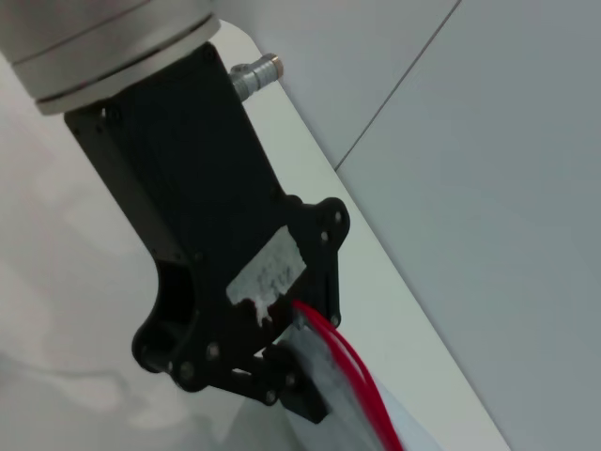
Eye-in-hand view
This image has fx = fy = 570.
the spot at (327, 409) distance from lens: 23.6cm.
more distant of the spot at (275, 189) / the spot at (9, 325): The spot at (9, 325).
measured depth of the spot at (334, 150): 60.1cm.
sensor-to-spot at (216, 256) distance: 18.0cm.
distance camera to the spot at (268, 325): 20.4cm.
